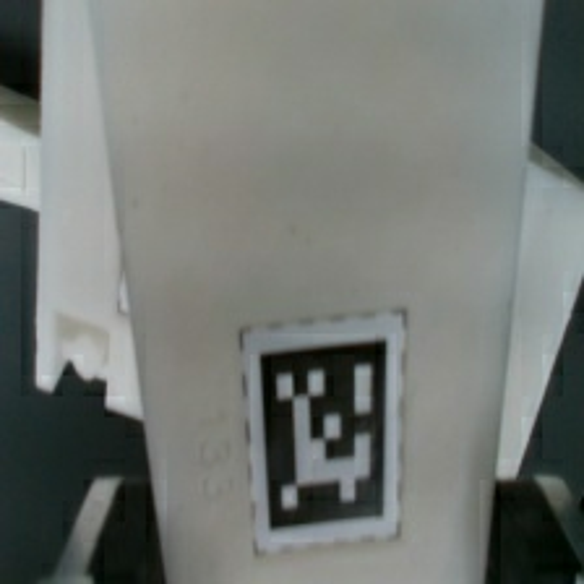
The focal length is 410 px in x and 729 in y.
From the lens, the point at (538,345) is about 4 in away.
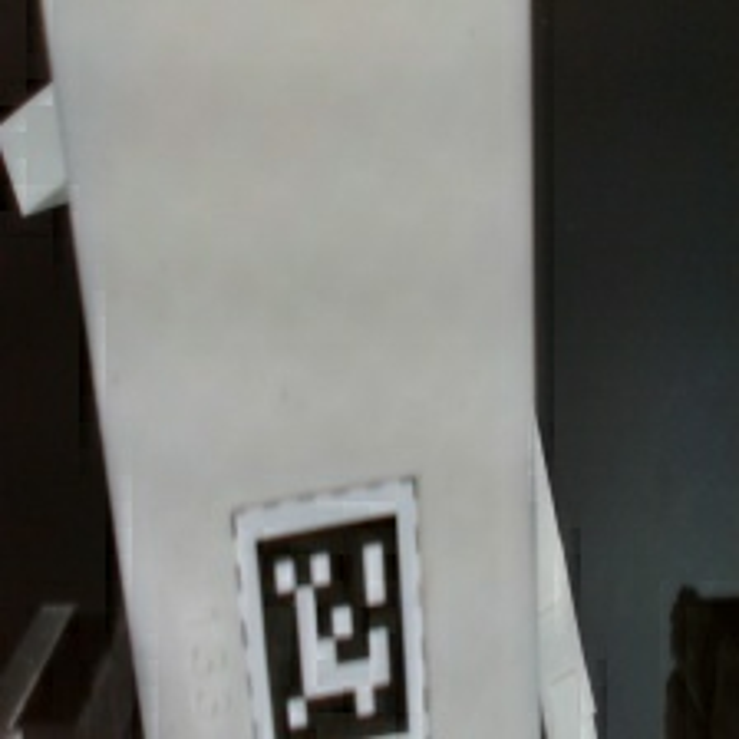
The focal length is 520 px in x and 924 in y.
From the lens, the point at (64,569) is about 10 in away.
